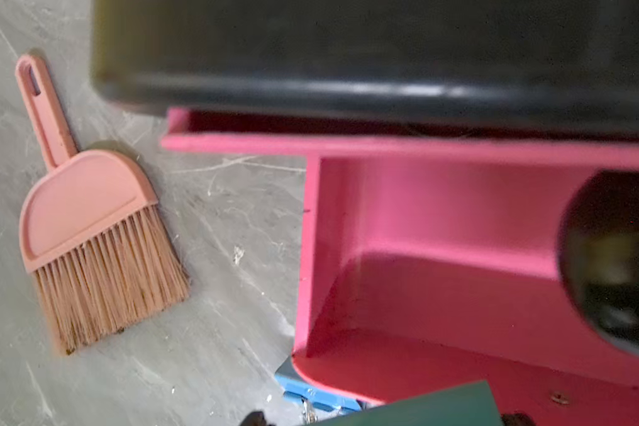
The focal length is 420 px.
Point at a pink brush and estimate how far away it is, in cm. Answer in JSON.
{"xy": [101, 260], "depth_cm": 29.0}
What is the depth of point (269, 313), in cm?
26.7
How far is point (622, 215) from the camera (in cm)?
6.6
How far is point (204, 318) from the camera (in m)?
0.281
